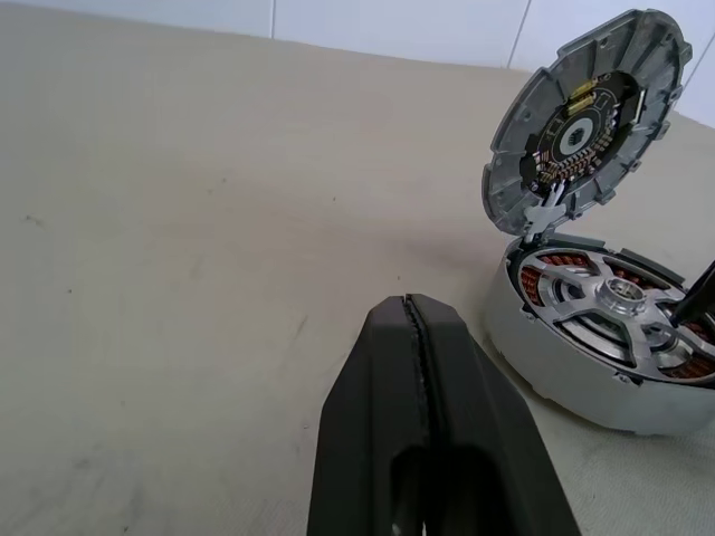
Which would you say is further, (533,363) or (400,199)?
(400,199)

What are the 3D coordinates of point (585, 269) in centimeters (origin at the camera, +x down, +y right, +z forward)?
(-0.2, 10.1, 19.5)

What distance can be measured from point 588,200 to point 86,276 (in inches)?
8.55

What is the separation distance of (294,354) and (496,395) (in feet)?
0.335

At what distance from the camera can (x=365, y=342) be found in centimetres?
7.6

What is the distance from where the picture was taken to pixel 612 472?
0.144 metres

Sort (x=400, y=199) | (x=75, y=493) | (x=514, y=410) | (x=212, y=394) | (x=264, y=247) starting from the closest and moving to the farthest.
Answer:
(x=514, y=410)
(x=75, y=493)
(x=212, y=394)
(x=264, y=247)
(x=400, y=199)

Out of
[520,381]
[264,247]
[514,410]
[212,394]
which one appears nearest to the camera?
[514,410]

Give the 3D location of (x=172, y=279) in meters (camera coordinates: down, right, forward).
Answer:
(0.002, -0.075, 0.177)

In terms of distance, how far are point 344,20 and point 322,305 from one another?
59.3 centimetres

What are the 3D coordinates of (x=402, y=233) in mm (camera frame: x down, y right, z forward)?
(-22, 24, 238)

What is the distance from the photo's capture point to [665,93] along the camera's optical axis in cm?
17.3

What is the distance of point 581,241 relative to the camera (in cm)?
20.8

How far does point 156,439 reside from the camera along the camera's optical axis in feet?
0.407

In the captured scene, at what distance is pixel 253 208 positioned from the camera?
9.01 inches

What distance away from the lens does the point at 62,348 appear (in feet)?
0.464

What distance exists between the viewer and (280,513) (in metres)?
0.113

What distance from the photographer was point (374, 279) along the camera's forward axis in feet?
0.664

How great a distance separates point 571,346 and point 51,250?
0.199m

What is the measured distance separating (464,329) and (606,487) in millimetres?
104

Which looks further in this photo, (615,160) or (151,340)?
(615,160)

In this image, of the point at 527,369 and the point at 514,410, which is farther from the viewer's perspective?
the point at 527,369

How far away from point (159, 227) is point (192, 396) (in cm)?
9.6
